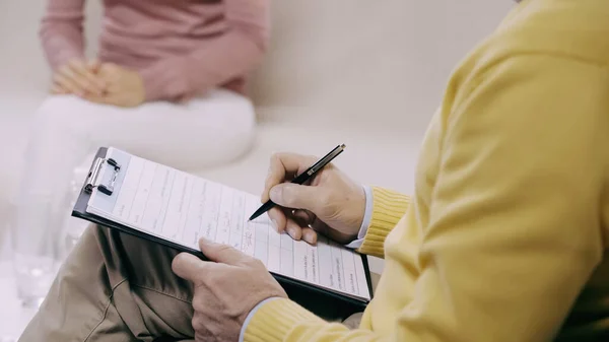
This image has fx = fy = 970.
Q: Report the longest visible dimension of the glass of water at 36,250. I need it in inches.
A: around 5.6 in
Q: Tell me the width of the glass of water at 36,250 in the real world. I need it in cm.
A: around 6.8 cm
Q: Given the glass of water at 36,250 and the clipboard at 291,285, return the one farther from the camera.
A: the glass of water
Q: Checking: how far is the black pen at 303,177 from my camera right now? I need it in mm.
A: around 997 mm
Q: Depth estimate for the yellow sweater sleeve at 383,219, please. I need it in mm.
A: around 979 mm
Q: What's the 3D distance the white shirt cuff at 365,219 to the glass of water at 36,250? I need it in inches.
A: around 20.9 in
